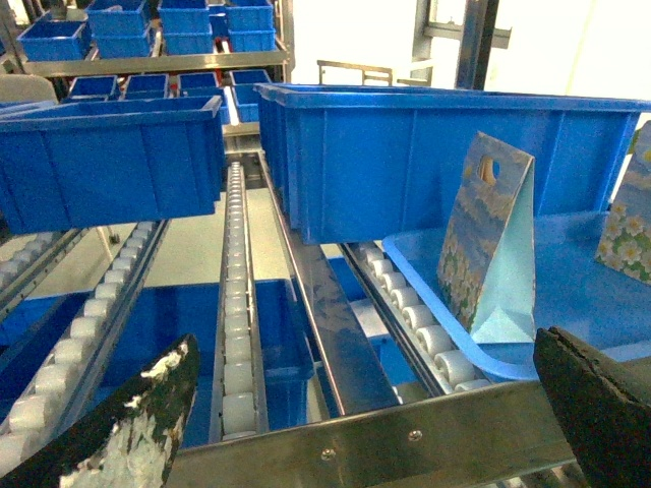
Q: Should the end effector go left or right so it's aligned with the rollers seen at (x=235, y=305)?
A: Hmm, left.
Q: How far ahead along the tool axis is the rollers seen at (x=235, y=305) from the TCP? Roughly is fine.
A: 26 centimeters or so.
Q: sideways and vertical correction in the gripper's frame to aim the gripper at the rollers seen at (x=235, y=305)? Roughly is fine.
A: Move 11 centimeters to the left and 19 centimeters down.
